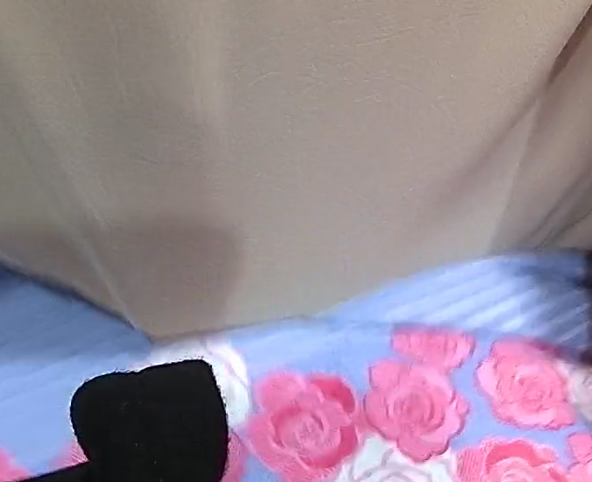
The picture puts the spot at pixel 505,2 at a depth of 155 mm.
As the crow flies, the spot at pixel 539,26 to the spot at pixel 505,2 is 17 mm.
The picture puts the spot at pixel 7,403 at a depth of 175 mm.
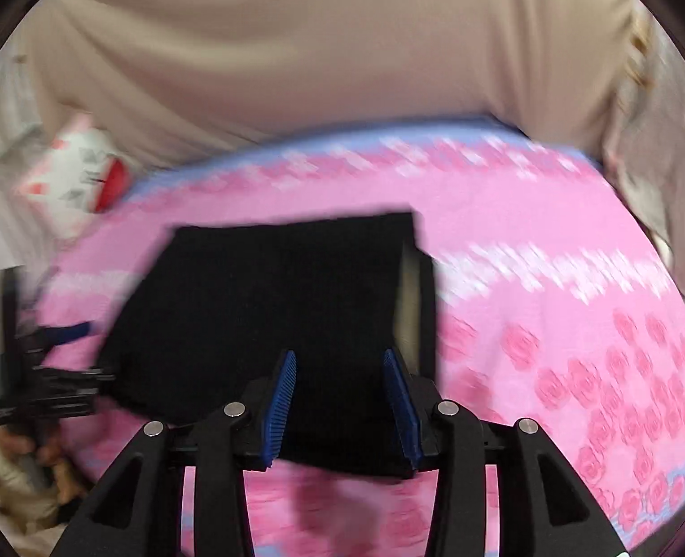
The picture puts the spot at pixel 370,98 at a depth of 431 mm.
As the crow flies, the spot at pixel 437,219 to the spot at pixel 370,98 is 316 mm.
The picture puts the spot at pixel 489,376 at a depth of 160 mm.
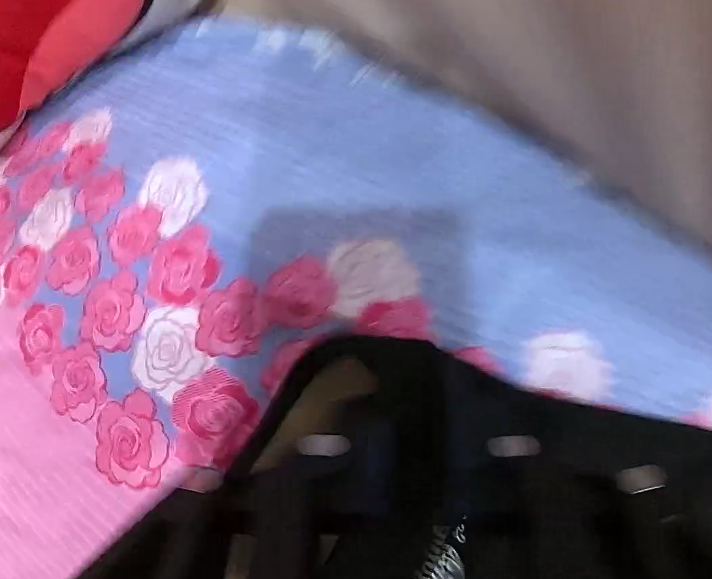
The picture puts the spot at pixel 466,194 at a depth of 182 mm.
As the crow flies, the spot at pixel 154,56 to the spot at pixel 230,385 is 218 mm.
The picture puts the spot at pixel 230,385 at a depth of 144 mm.
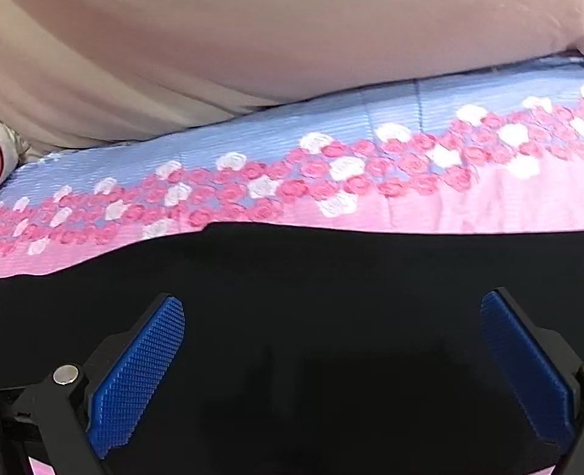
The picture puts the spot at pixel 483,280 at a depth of 236 mm.
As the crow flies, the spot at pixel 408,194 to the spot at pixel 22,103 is 578 mm.
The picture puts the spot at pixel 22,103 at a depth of 457 mm.
